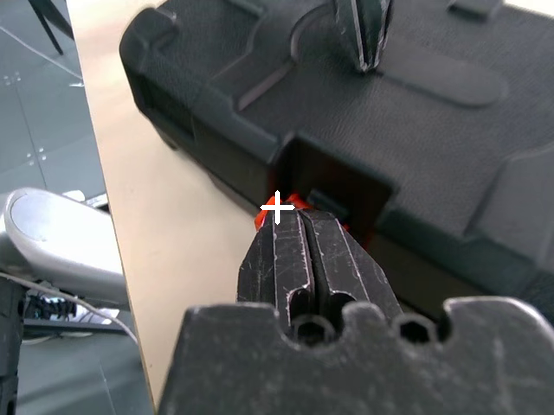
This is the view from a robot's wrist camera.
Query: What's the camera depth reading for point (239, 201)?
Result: Roughly 16.3 cm
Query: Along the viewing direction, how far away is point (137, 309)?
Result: Roughly 15.7 cm
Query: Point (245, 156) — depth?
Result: Roughly 12.5 cm
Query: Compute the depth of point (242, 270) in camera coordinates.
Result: Roughly 7.0 cm
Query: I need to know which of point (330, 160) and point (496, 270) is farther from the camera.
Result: Point (330, 160)
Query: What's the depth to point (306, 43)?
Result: Roughly 14.0 cm
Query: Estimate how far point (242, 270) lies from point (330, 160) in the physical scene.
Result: Roughly 5.7 cm
